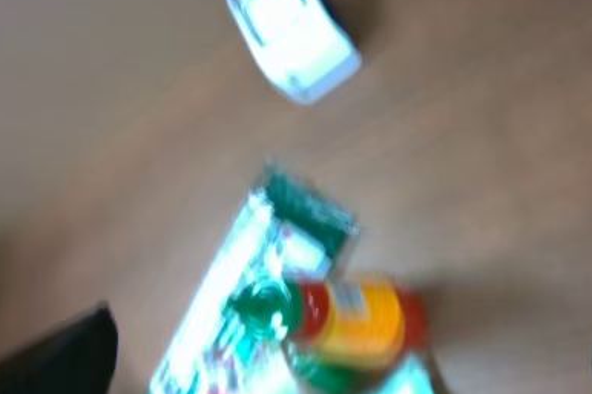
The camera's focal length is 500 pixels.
Based on this wrist cam shot, is the green packet near (290, 233) left of where the TCP is now? Write 1 for yes and 0 for no. 1
Measured only along the gripper's pointing direction, how far away from the fingertips is the green packet near (290, 233), in metres? 0.335 metres
If the gripper moves 0.2 metres in the direction it points, is it still short of the green lid near (266, 305), or not? Write 1 for yes and 0 for no. 0
Should you shift left or right to be lined up with the green lid near (266, 305)? left
